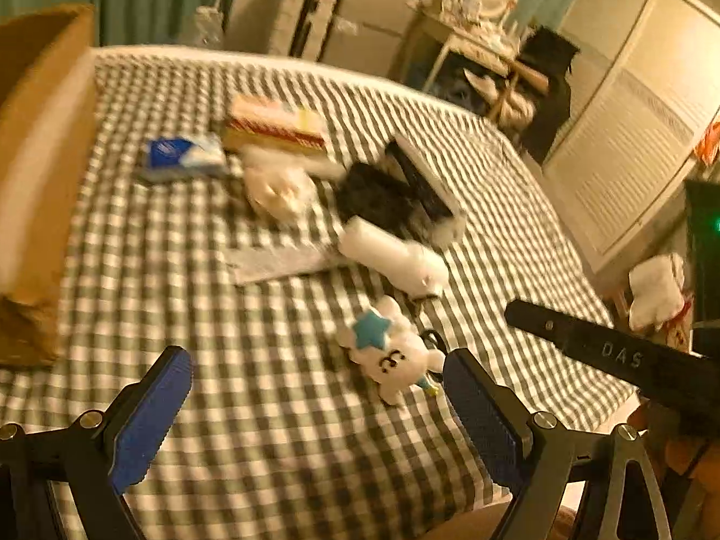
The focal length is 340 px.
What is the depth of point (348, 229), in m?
0.263
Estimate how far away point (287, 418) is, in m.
0.198
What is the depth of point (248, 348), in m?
0.221
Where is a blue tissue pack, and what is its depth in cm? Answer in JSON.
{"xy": [183, 156], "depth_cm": 27.2}
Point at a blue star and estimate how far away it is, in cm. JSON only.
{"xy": [370, 331], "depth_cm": 21.8}
